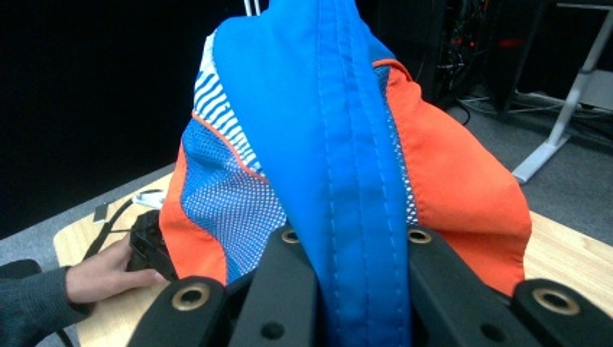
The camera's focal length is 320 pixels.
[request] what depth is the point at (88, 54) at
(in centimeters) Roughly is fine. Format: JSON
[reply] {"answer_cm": 115}
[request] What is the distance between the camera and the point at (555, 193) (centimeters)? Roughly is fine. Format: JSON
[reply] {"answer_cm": 134}
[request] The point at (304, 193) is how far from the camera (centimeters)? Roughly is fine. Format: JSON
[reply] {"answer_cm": 7}
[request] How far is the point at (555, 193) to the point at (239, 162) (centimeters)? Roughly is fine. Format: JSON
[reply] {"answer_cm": 166}
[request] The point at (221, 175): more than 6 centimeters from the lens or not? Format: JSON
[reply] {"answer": true}
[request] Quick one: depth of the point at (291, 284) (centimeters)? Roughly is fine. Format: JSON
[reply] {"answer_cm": 6}
